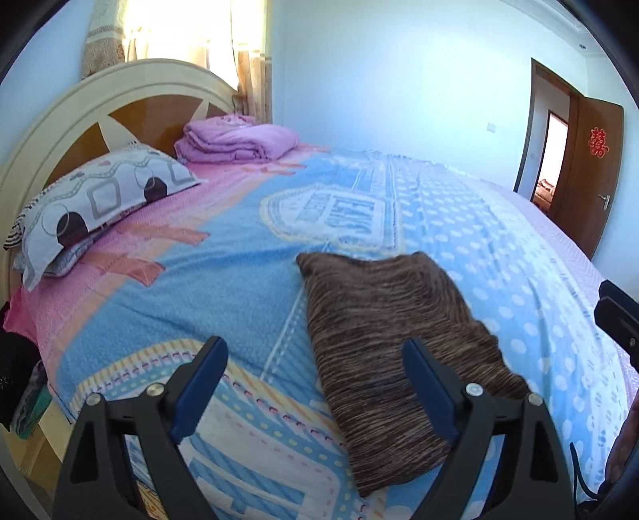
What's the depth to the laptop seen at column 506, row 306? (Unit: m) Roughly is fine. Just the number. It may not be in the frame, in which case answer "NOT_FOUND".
NOT_FOUND

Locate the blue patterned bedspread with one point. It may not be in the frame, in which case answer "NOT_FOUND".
column 239, row 296

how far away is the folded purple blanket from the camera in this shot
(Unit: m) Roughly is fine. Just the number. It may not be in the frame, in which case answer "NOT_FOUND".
0.87

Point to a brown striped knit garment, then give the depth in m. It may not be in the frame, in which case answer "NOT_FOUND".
column 383, row 332, 0.22 m

